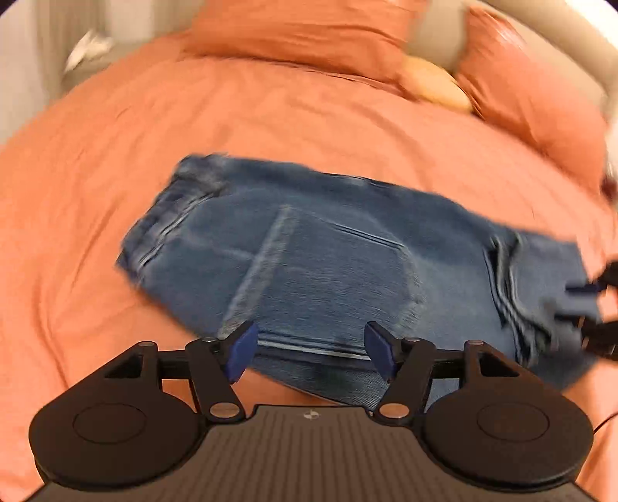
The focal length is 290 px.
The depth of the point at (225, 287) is 20.3 centimeters.
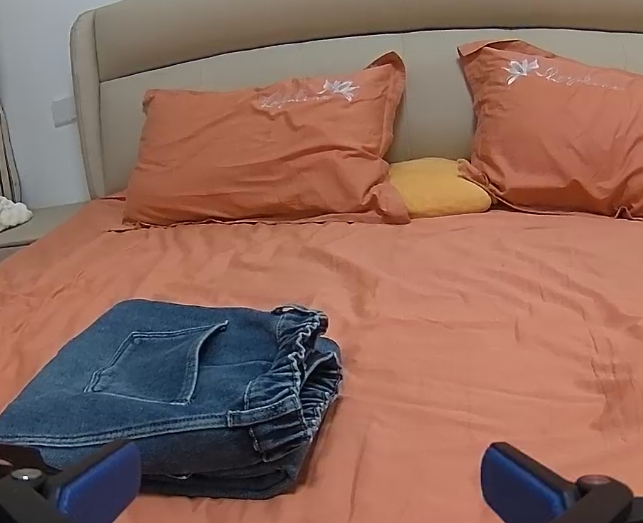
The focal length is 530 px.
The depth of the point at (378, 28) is 126.3 centimeters.
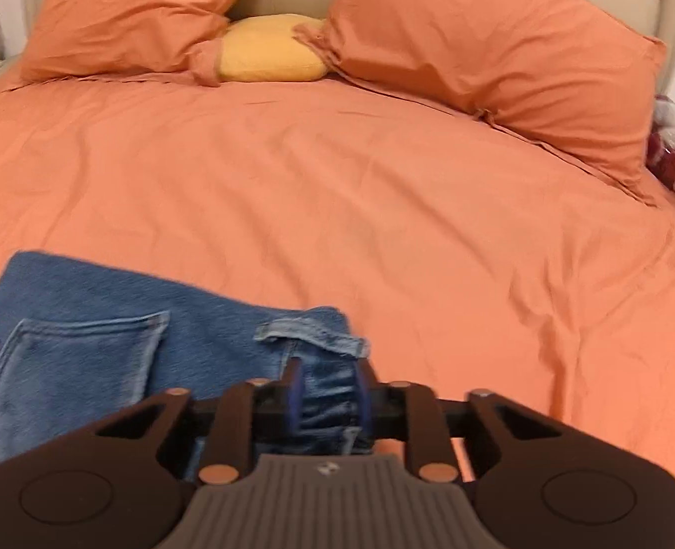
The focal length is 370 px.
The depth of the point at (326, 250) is 32.6 centimeters.
